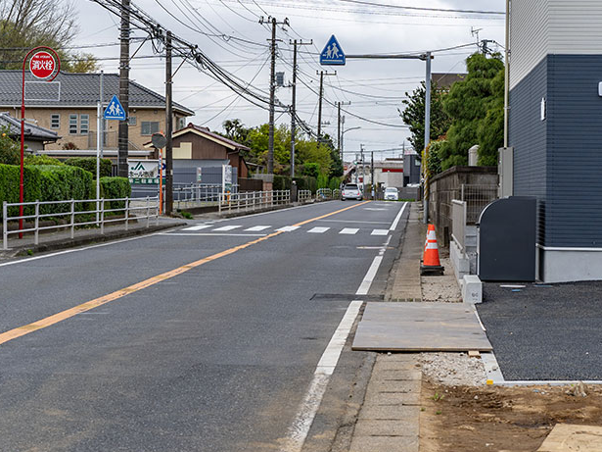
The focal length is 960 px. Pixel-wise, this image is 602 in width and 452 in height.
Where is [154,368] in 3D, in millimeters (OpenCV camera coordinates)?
(-1252, 1210, 8208)

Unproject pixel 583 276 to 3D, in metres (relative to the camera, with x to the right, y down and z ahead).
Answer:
(4.28, 0.75, 14.73)

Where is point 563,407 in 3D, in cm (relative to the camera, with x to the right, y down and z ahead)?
(184, 127, 685)

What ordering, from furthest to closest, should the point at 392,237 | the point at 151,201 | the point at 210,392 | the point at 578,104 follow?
the point at 151,201 > the point at 392,237 > the point at 578,104 > the point at 210,392

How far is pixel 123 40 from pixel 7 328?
23.5 metres

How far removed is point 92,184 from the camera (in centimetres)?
2931

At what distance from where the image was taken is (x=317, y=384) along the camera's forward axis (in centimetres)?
776

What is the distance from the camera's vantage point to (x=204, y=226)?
34.4 m

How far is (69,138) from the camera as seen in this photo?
2727 inches

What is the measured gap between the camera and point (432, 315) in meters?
11.3

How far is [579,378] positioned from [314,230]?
24.0 metres

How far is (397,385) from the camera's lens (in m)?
7.65

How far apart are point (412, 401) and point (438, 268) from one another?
31.6ft

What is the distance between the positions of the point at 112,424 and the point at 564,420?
3035mm

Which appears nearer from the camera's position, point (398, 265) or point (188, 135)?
point (398, 265)

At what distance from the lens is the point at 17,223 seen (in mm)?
24241

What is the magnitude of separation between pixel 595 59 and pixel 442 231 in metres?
10.00

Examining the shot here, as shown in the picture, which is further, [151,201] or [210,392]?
[151,201]

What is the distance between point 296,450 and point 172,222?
29336 mm

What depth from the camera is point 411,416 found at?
6614mm

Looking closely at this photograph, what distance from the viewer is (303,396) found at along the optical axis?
7.34m

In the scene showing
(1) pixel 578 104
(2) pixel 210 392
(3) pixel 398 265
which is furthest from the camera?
(3) pixel 398 265

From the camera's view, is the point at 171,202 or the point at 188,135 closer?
the point at 171,202
